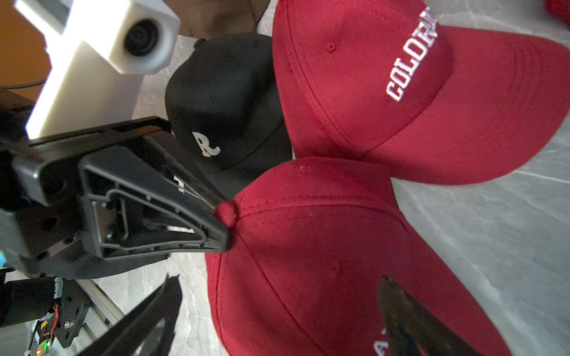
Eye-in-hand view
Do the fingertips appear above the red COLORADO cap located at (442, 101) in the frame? no
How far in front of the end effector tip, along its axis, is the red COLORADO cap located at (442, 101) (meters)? 0.113 m
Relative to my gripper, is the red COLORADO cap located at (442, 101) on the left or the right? right
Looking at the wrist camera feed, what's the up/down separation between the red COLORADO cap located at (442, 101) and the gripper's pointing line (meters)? 0.064 m up
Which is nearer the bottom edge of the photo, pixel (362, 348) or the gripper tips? pixel (362, 348)
